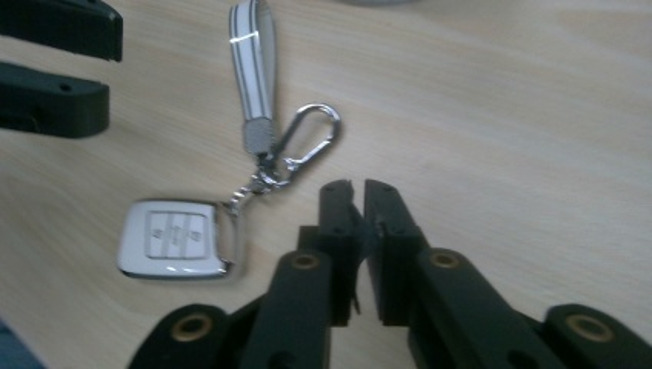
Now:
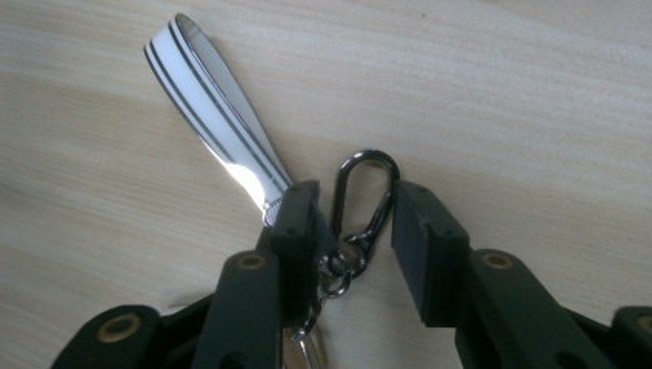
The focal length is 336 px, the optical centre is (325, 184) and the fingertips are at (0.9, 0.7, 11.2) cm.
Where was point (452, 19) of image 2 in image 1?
[408, 27]
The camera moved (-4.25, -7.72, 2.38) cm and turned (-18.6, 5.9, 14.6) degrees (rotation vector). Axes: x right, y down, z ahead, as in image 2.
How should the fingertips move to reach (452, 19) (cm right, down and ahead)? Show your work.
Same point in image 1: (408, 27)
Lens distortion: small
Without the rotation = (408, 27) rotated by (18.6, -5.9, -14.6) degrees = (321, -148)
Parallax in y = -148 - 19 = -167 px
Pixels from centre = -148 - 184 = -332 px
Depth = (focal length × move down - pixels from centre × move ahead) / parallax = (336 × (-7.72) - (-332) × 2.38) / (-167) = (-2593.92 - (-790.16)) / (-167) = -1803.76 / (-167) = 10.8 cm
Right of the camera = (x - centre x) × depth / focal length = (452 - 325) × 10.8 / 336 = 4.1 cm
Down from the camera = (y - centre y) × depth / focal length = (19 - 184) × 10.8 / 336 = -5.3 cm
From the fingertips = (right, down, depth) - fingertips = (4.1, -5.3, 10.8) - (0.9, 0.7, 11.2) = (3.2, -6.0, -0.4) cm
If I closed now, would that point be between the fingertips? no
